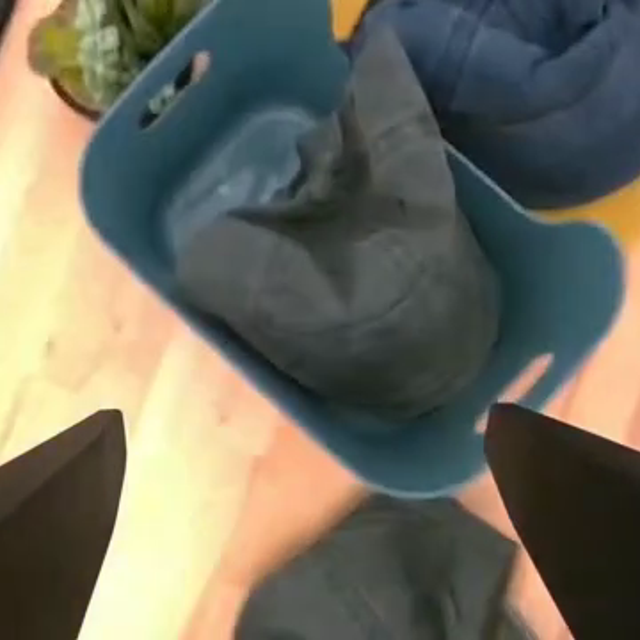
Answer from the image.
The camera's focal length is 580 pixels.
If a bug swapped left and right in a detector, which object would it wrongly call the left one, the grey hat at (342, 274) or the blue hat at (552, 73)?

the blue hat

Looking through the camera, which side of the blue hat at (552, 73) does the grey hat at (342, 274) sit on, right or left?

left

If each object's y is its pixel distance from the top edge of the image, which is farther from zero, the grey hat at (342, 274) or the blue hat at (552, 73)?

the grey hat

